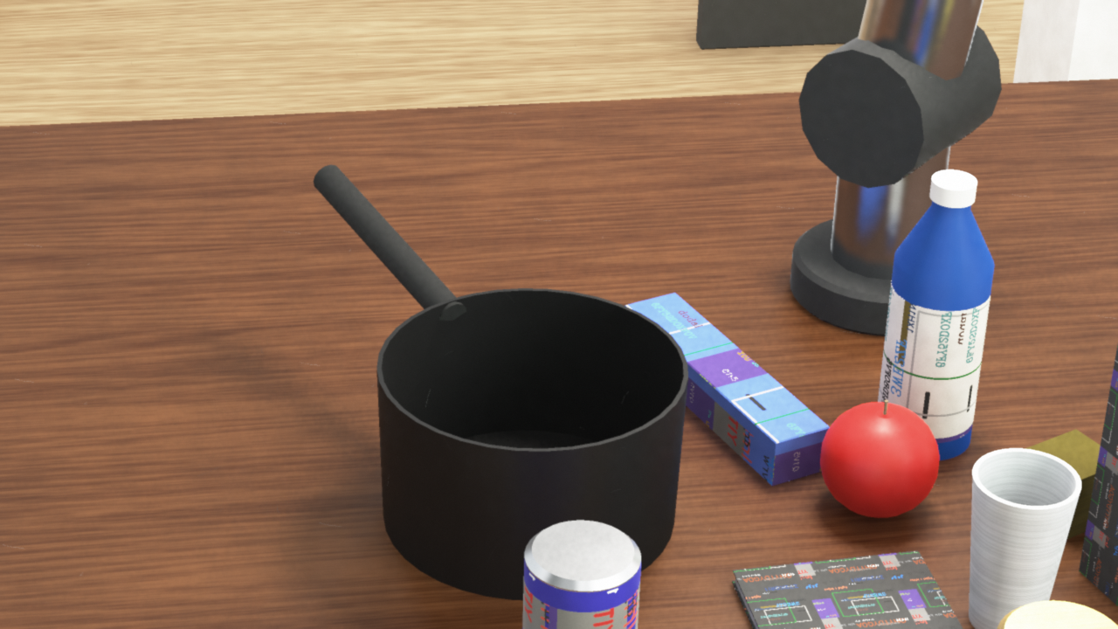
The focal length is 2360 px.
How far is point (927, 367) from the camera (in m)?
1.60
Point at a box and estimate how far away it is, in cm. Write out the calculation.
Pixel: (740, 397)
Opposite edges: (698, 416), (750, 358)
Apparent size = sqrt((750 - 698)^2 + (416 - 358)^2) = 78 px
Real size: about 5.5 cm
Depth = focal length * real size / apparent size = 2360 * 5.5 / 78 = 166.4 cm
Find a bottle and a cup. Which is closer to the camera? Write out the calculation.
Bottle: at (939, 315), depth: about 158.3 cm
Cup: at (1017, 530), depth: about 141.7 cm
Comparison: 141.7 < 158.3
Closer: cup
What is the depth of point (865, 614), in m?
1.47
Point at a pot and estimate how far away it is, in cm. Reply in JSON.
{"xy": [516, 399], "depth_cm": 164.1}
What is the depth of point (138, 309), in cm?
179.1
